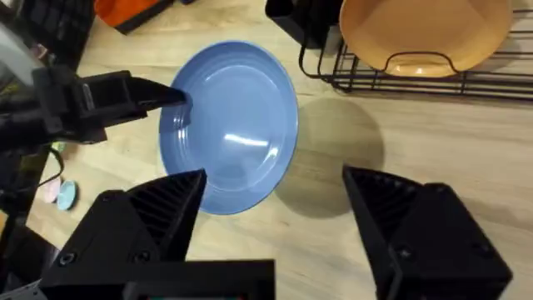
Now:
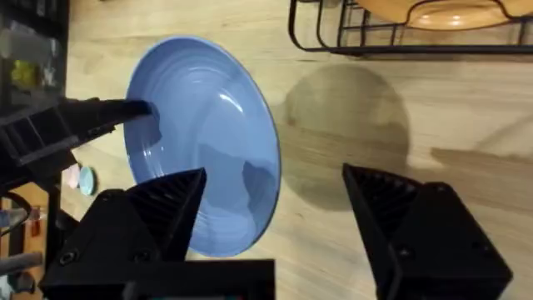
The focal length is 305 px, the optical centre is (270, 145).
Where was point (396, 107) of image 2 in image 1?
[374, 133]
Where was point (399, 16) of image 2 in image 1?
[380, 64]
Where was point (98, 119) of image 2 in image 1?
[151, 94]
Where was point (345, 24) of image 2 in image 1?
[338, 68]
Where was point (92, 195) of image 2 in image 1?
[69, 210]
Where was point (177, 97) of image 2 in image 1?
[213, 89]
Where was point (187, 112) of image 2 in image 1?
[219, 102]
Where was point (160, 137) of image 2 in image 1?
[189, 123]
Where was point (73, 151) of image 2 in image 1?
[58, 165]
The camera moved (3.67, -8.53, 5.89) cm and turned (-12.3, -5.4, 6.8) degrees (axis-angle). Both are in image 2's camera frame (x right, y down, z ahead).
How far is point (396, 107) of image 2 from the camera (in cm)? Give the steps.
Match in image 1: (374, 133)
Lens distortion: small
Without the rotation = (374, 133) rotated by (12.3, 5.4, -6.8) degrees = (406, 49)
Shift in y = 49 - 107 = -58 px
Pixels from centre = 49 - 145 = -96 px
Depth = (focal length · move down - pixels from centre · move ahead) / shift = (305 · (-8.53) - (-96) · 5.89) / (-58) = (-2601.65 - (-565.44)) / (-58) = -2036.21 / (-58) = 35.1 cm
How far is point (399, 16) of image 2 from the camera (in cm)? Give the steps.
Match in image 1: (380, 64)
Lens distortion: small
Without the rotation = (380, 64) rotated by (12.3, 5.4, -6.8) degrees = (410, -33)
Shift in y = -33 - 16 = -49 px
Pixels from centre = -33 - 145 = -178 px
Depth = (focal length · move down - pixels from centre · move ahead) / shift = (305 · (-8.53) - (-178) · 5.89) / (-49) = (-2601.65 - (-1048.42)) / (-49) = -1553.23 / (-49) = 31.7 cm
